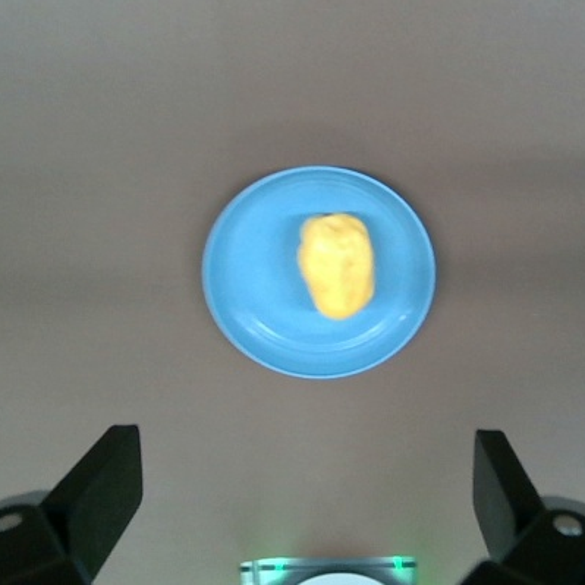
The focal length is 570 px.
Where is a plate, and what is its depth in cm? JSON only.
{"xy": [260, 302], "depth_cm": 51.0}
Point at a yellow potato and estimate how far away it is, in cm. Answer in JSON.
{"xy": [335, 254], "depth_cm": 44.6}
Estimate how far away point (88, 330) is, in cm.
52.2
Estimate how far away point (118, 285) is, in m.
0.508
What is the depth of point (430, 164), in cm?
47.9
